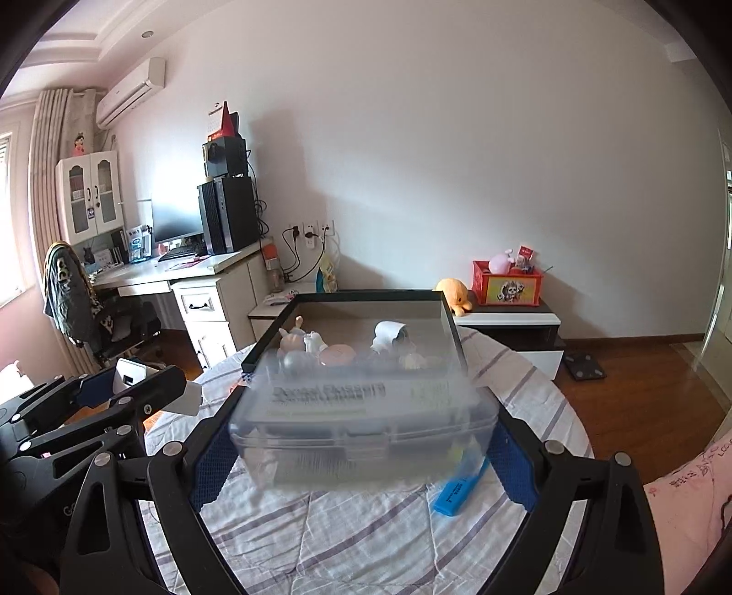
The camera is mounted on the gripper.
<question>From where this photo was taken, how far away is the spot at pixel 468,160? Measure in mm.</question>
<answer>approx. 1176 millimetres</answer>
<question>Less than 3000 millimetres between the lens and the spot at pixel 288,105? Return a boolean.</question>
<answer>true</answer>
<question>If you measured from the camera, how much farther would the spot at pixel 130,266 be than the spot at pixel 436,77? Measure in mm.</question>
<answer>approx. 548 millimetres</answer>
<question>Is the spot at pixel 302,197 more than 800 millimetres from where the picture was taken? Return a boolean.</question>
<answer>true</answer>
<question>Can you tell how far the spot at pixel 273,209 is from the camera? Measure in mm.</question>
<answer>approx. 1446 millimetres</answer>
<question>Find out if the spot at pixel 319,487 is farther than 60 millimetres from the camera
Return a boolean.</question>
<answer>true</answer>
